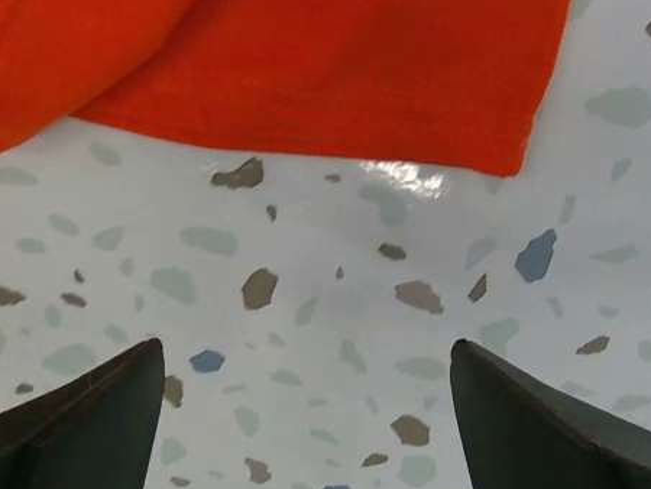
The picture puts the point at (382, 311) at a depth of 22.2cm.
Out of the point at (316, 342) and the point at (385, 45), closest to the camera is the point at (385, 45).
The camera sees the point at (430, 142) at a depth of 18.5cm.
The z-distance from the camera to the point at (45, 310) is 23.3cm.
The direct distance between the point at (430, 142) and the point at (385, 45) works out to 3.3cm.
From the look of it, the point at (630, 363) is 22.5cm from the camera.
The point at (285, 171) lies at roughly 19.5cm from the camera.
